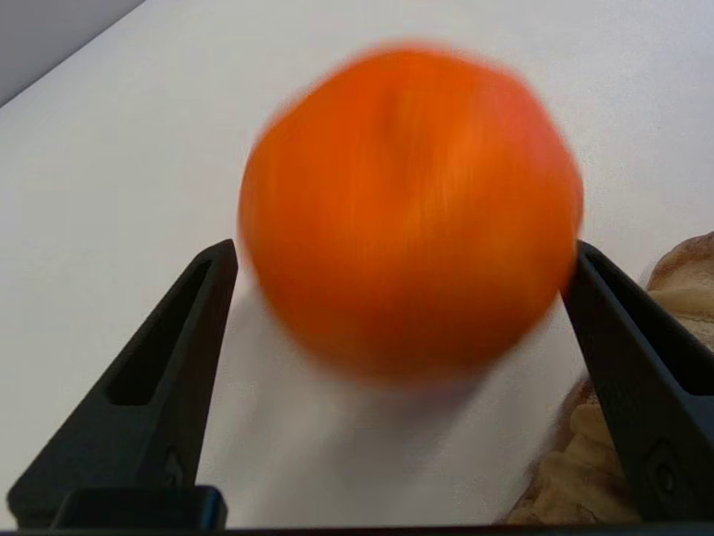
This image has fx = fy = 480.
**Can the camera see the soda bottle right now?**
Nope.

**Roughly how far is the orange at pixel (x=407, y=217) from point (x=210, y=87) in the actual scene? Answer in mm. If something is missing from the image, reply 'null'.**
Around 135 millimeters.

